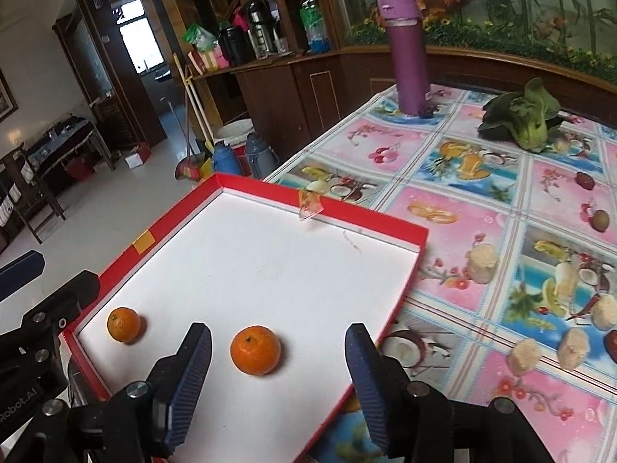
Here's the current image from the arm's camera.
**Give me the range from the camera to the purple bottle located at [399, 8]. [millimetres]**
326 millimetres

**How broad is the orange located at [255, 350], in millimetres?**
33 millimetres

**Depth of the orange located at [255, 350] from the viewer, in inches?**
7.3 inches

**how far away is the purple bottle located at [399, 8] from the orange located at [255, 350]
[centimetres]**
48.8 centimetres

